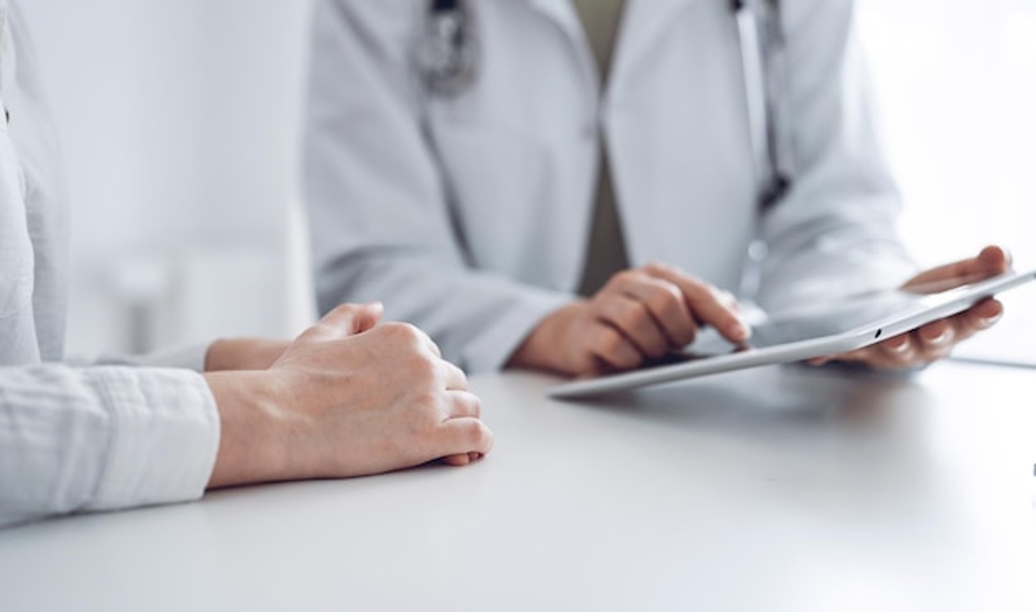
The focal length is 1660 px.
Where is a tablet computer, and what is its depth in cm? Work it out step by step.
Pixel: (803, 333)
Edges: (551, 396), (1035, 277)
Size in the image = √((1035 - 551)² + (396 - 277)²) = 498 px
True size ≈ 25.6 cm
Distance = focal length · true size / size in the image = 1660 · 25.6 / 498 = 85.3 cm
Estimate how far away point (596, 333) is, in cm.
98.3
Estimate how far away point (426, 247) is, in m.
1.234
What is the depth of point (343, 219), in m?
1.239
